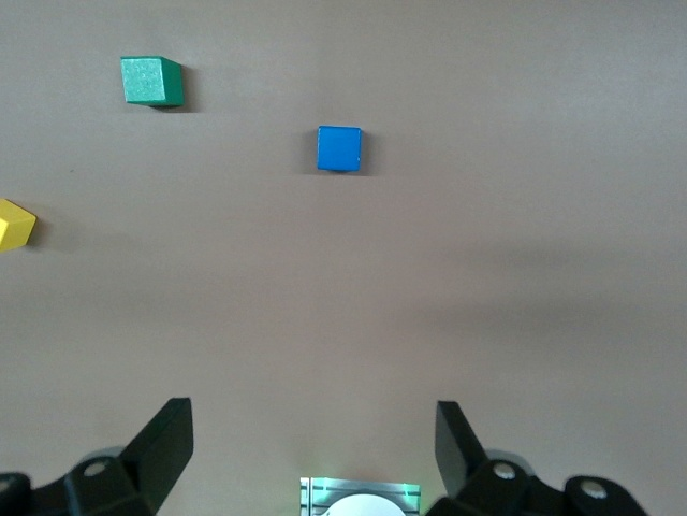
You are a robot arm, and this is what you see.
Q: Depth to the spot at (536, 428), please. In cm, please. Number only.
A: 62.7
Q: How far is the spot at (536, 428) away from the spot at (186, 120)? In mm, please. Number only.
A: 663
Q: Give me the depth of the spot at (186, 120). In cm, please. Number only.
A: 52.6
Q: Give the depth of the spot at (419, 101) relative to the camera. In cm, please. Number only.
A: 50.9
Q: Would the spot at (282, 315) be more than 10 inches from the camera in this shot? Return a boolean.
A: true
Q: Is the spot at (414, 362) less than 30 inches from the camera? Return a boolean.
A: true
